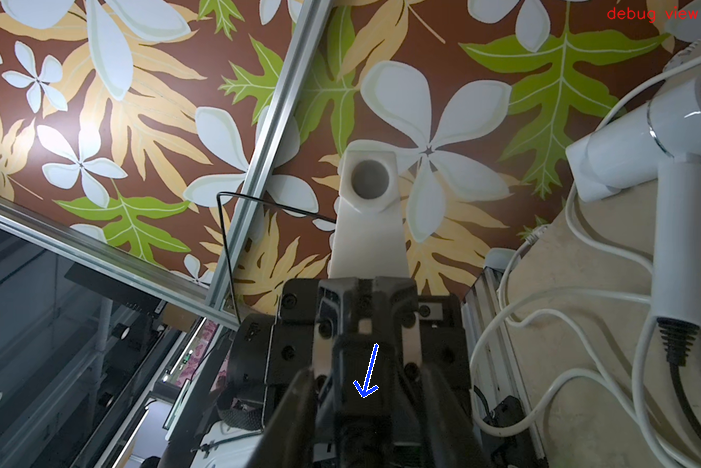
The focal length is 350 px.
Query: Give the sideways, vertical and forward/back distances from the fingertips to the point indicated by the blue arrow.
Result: Left by 0.000 m, down by 0.001 m, back by 0.001 m
